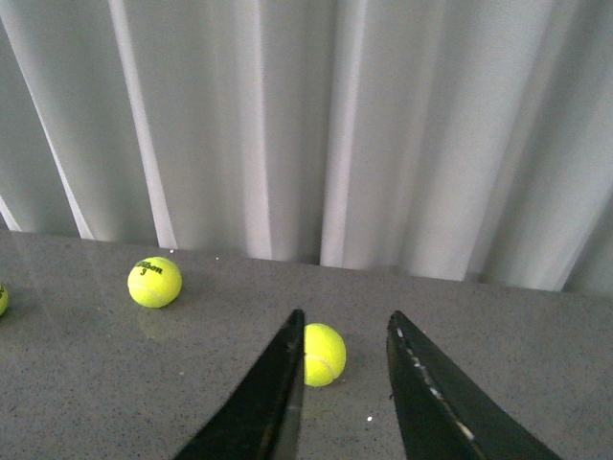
The distance from the camera to point (212, 268) is 0.617 meters.
Seen from the camera, of point (254, 272) and point (515, 369) the further one is point (254, 272).
From the lens, point (335, 386) is about 0.437 meters away.
The z-distance from the camera to point (328, 341) is 0.416 meters.
